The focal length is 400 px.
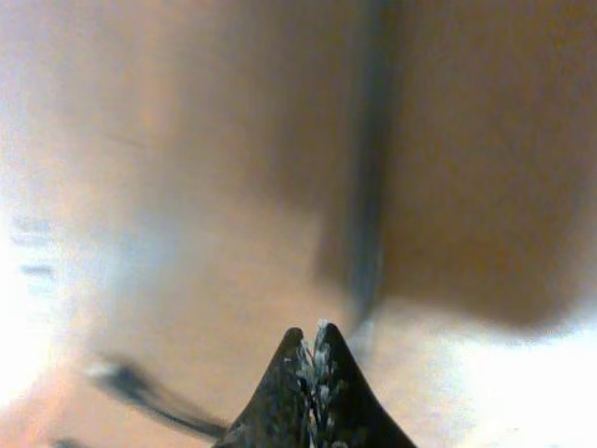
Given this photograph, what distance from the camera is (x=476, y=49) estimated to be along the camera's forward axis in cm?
7.7

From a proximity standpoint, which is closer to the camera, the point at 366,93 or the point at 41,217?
the point at 366,93

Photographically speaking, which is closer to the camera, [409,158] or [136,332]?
[409,158]

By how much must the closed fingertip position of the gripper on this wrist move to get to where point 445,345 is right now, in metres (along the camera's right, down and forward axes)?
(0.035, -0.005, 0.003)

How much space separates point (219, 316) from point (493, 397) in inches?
3.29

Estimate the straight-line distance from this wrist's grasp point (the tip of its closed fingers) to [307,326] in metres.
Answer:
0.019

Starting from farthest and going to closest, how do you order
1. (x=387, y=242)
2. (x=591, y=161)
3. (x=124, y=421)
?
(x=124, y=421)
(x=387, y=242)
(x=591, y=161)

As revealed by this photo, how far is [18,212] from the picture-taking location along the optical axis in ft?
0.647

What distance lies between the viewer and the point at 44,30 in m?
0.141

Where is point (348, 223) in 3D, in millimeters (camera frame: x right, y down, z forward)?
(12, 0, 99)

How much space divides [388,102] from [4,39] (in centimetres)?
15.6

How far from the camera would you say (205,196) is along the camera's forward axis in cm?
12.6

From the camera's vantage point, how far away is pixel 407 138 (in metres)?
0.089

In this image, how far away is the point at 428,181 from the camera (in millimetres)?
89

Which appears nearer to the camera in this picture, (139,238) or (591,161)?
(591,161)

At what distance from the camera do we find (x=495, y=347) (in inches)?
3.69

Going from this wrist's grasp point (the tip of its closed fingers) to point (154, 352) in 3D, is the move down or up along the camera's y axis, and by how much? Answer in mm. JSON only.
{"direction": "down", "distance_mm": 20}

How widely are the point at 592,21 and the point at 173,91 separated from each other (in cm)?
10.2

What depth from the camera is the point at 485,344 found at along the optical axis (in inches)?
3.73

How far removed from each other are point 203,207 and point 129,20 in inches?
2.35

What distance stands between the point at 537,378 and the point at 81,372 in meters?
0.221

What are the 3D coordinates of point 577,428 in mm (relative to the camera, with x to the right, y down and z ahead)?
(63, 46, 90)

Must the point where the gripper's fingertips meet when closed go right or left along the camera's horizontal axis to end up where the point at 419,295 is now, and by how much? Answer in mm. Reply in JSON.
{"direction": "right", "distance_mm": 28}

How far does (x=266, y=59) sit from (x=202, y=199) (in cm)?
4.9

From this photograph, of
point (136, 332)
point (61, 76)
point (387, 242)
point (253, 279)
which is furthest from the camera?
point (136, 332)

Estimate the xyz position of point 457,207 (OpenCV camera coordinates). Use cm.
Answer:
(3.5, -0.4, 8.8)

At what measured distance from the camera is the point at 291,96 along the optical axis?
0.329 feet
